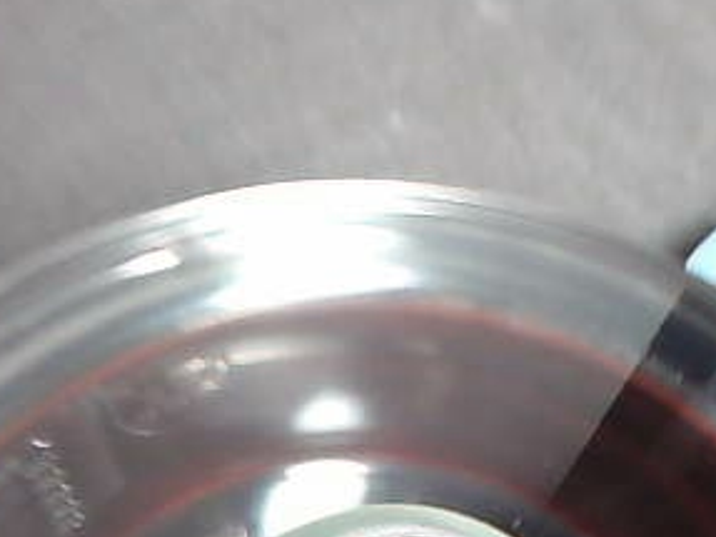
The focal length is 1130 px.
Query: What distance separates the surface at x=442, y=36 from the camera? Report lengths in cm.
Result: The camera is 48.2 cm from the surface at x=442, y=36.
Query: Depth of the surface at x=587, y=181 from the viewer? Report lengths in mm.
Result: The surface at x=587, y=181 sits about 444 mm away.
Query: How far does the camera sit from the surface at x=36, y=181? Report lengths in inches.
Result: I'd estimate 16.9 in.
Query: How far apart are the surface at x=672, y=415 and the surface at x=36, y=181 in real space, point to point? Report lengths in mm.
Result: ~265 mm
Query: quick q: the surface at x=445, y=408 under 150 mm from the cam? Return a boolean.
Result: false
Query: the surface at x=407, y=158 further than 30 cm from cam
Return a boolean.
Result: true
